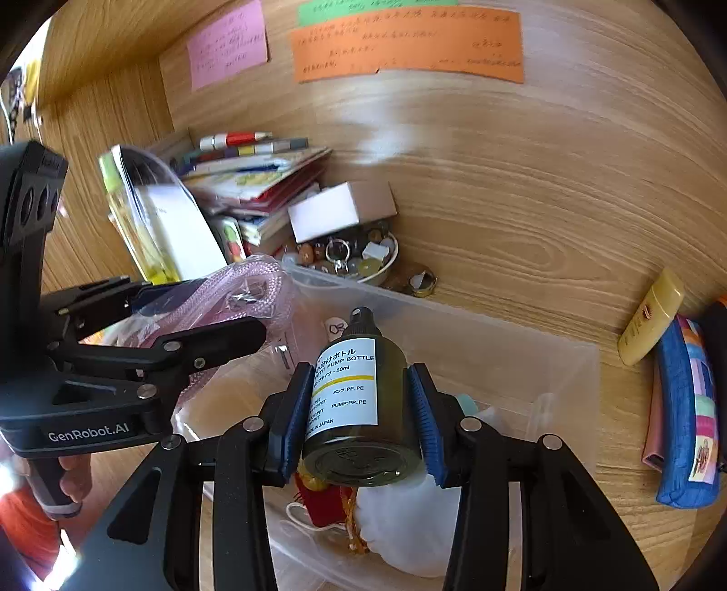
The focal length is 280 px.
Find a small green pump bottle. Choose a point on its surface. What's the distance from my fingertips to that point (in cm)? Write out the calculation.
Where the fingertips would meet: pixel (361, 379), depth ≈ 12.9 cm
Small green pump bottle: pixel (362, 440), depth ≈ 7.4 cm
Forward = object depth - fingertip depth = 7.4 - 12.9 = -5.5 cm
Right of the fingertips ≈ 0.0 cm
Down from the fingertips ≈ 0.4 cm
Total distance = √(forward² + right² + down²) = √((-5.5)² + 0.0² + 0.4²) = 5.5 cm
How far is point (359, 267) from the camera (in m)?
0.231
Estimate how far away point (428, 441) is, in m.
0.076
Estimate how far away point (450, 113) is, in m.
0.179
